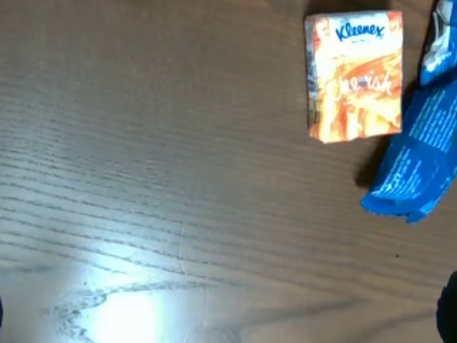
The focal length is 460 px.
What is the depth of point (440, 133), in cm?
28.5
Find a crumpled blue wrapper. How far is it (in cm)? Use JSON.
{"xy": [456, 76], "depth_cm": 28.3}
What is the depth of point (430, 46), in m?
0.290
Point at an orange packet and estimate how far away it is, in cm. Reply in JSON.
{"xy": [356, 77], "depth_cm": 26.7}
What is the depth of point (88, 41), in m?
0.260
